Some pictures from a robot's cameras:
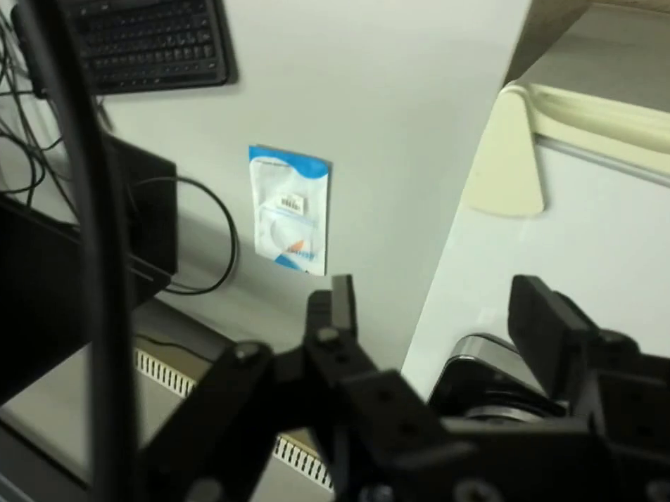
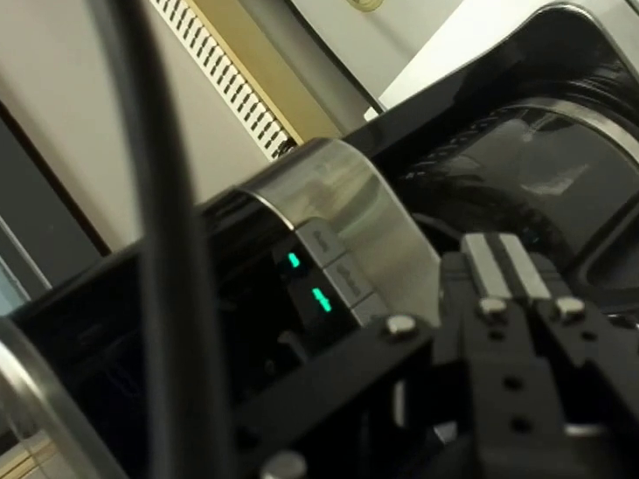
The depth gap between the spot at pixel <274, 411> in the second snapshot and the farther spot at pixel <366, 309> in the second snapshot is 4.5 in.
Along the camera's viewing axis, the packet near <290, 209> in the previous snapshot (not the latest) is 31.6 in out.
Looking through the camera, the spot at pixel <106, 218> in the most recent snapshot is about 24.8 in away.
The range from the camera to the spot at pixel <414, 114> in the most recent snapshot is 14.2 in.
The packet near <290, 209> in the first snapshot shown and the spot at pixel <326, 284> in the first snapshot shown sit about 5.3 in from each other.
